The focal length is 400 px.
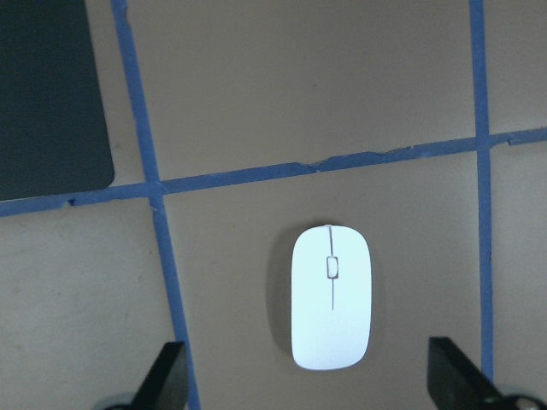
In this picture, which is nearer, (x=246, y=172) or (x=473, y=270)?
(x=246, y=172)

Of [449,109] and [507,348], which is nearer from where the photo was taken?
[449,109]

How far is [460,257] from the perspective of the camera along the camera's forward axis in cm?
30.7

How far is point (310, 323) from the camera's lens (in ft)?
0.950

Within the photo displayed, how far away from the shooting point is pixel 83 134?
0.886ft

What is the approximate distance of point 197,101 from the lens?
272 mm

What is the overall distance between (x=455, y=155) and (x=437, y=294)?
0.109m

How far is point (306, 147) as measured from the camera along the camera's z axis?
0.283m

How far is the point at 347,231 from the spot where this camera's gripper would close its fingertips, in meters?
0.135

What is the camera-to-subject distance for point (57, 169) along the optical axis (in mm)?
274

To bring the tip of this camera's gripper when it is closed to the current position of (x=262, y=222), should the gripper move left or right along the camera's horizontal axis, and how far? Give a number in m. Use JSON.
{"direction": "left", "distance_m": 0.021}

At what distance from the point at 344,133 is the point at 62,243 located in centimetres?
21.7

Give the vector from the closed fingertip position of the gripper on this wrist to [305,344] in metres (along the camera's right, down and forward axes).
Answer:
(0.011, 0.047, 0.137)

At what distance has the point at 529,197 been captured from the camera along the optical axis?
0.301 meters

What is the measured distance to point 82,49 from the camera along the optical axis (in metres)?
0.259

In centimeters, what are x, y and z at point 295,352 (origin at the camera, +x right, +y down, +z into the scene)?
(1.5, 11.1, 29.9)

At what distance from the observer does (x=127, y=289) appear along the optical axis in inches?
11.63

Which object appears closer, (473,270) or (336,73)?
(336,73)

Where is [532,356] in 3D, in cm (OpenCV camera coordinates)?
(21.4, 12.6, 32.8)

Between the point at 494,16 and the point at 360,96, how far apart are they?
0.107 m

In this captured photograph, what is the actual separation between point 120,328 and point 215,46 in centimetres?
21.7

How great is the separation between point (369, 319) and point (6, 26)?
1.039ft

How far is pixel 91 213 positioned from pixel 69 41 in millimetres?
116

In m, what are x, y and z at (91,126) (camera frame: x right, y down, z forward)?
(-0.125, -0.053, 0.269)

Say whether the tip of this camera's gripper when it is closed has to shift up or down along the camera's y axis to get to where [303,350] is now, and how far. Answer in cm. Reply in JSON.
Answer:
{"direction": "down", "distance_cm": 5.2}
